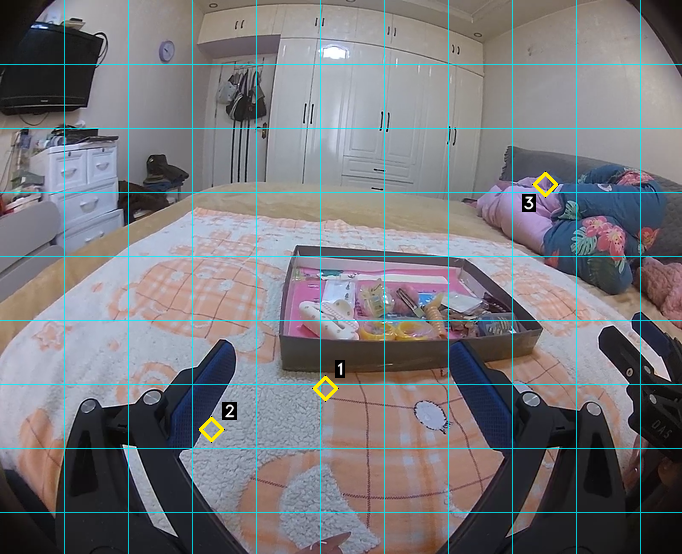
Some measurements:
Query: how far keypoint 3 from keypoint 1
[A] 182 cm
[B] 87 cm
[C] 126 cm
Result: A
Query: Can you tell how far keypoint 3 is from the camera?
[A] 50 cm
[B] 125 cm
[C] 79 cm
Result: B
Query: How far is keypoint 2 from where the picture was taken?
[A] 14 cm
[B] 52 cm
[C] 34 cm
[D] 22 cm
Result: A
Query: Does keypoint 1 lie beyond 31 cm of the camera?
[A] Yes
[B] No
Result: B
